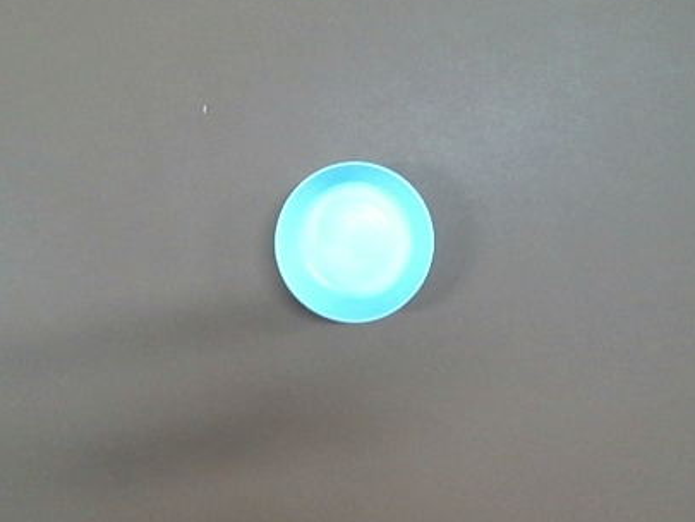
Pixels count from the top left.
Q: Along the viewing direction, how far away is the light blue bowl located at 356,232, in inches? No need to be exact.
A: roughly 21 inches
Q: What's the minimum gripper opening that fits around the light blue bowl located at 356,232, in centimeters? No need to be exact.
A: roughly 12 centimeters
